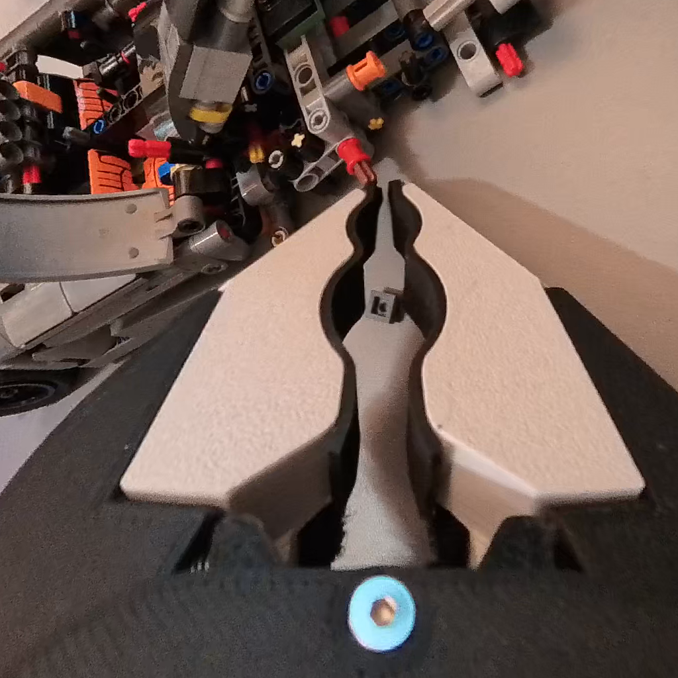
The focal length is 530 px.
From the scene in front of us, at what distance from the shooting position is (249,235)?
153 mm

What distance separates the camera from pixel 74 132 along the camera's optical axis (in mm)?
158

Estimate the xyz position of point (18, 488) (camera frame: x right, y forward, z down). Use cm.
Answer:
(-3.8, 7.1, 1.6)

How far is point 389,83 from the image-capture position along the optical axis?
14.1cm

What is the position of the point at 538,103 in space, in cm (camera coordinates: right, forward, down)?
(5.3, 12.8, -6.3)

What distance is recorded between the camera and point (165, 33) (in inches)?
4.75

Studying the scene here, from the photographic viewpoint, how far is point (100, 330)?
0.602 feet

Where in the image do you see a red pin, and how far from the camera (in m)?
[356,155], 0.137 m

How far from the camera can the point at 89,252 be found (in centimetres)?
13.8

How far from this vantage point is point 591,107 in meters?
0.121

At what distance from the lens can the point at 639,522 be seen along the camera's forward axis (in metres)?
0.062
